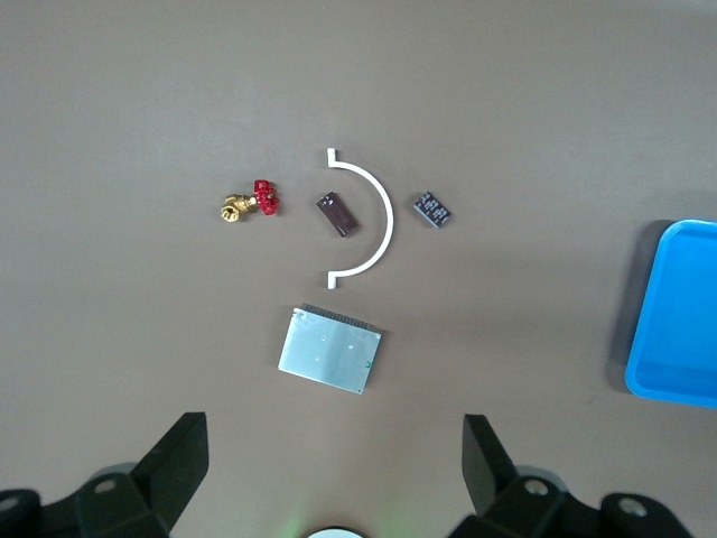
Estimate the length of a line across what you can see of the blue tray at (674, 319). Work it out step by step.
True size: about 25.8 cm
Edges: (671, 225), (671, 401)
Size in the image = 401 - 225 = 176 px
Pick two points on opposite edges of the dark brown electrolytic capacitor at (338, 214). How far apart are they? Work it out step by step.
True size: about 6.7 cm
Edges: (323, 195), (352, 232)
Size in the image = sqrt((352 - 323)^2 + (232 - 195)^2) = 47 px
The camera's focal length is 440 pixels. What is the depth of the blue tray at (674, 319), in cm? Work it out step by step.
Depth = focal length * true size / size in the image = 440 * 25.8 / 176 = 64.5 cm
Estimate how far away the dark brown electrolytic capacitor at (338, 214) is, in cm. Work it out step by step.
Depth = focal length * true size / size in the image = 440 * 6.7 / 47 = 62.7 cm
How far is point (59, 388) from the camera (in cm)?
70.0
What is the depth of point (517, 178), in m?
0.613
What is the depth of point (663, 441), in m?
0.671
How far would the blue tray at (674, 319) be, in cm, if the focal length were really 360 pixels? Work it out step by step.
Depth = focal length * true size / size in the image = 360 * 25.8 / 176 = 52.8 cm
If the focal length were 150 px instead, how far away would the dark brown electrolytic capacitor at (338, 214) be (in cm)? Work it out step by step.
Depth = focal length * true size / size in the image = 150 * 6.7 / 47 = 21.4 cm
